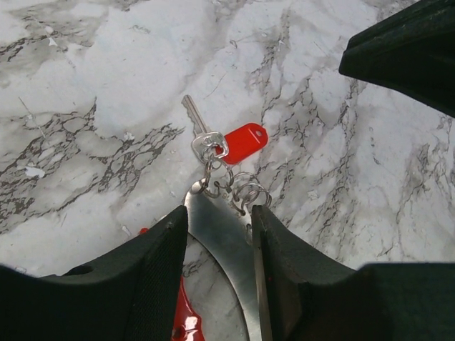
width across the red tag at (x=247, y=139): 2 centimetres
lens-to-silver key at (x=209, y=139) distance: 22 centimetres
